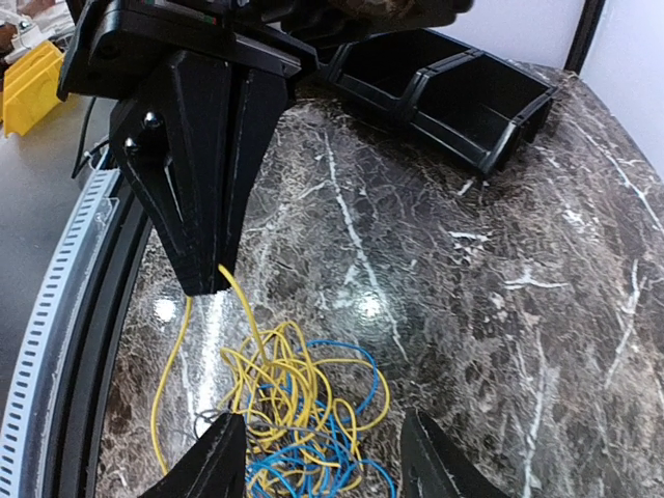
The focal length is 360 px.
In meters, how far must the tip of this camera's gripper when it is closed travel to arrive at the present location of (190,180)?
0.085

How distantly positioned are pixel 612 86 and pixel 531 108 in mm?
406

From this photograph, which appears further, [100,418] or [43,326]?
[43,326]

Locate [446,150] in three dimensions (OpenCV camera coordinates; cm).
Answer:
(13.3, -10.6, 35.5)

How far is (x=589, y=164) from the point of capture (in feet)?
1.246

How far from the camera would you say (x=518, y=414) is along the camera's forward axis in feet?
0.736

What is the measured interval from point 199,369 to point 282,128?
0.982 ft

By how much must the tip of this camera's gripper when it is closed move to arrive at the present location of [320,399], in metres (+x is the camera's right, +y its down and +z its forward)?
(-0.002, 0.056, 0.148)

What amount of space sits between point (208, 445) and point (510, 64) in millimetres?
501

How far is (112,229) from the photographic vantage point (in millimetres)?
341

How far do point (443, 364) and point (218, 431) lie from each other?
0.705 feet

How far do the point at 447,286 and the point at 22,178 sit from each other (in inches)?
23.76

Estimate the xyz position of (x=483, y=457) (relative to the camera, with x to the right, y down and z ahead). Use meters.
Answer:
(0.117, 0.150, 0.210)

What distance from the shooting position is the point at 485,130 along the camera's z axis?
1.341 feet

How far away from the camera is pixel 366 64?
1.437 ft

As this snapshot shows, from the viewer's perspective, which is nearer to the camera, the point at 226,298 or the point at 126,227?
the point at 226,298

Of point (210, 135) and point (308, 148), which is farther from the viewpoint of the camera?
point (308, 148)

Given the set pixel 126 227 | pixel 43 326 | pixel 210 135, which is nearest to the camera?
pixel 210 135

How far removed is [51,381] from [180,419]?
139mm

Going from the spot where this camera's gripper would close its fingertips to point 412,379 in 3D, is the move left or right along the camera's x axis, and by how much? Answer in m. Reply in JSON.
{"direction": "right", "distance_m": 0.067}

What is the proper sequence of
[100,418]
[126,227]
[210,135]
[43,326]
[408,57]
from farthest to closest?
[408,57], [126,227], [43,326], [100,418], [210,135]

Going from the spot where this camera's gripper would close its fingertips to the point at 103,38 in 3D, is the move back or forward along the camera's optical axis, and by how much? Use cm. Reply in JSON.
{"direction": "back", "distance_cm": 1.7}

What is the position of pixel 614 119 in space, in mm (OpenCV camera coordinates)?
(516, -230, 452)

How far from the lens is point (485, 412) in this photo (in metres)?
0.229

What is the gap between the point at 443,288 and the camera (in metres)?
0.290

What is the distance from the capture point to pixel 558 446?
0.204 metres

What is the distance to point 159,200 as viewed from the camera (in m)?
0.125
